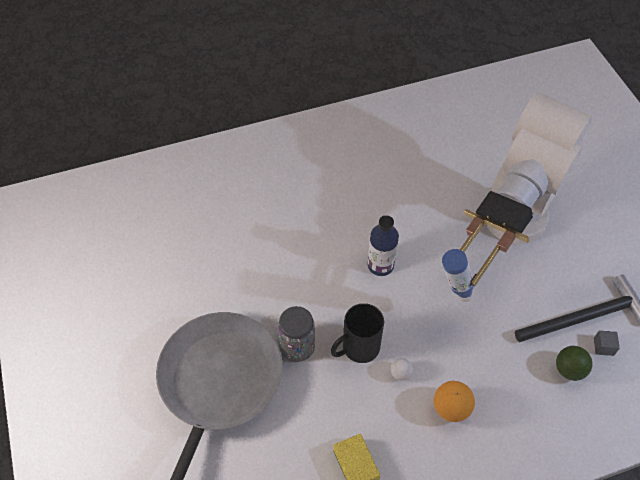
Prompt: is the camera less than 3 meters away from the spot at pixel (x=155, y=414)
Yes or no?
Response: Yes

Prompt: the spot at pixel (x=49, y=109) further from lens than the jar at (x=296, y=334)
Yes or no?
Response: Yes

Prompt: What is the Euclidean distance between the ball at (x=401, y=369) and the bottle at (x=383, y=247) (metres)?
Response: 0.24 meters

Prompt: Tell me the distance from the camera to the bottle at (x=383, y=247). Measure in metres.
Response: 1.50 meters

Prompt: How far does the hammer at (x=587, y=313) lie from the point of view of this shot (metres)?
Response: 1.51 meters

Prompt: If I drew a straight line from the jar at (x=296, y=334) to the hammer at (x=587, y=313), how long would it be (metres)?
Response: 0.60 meters

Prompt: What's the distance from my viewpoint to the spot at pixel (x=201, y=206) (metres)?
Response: 1.69 meters

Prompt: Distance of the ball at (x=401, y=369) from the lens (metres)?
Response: 1.43 meters

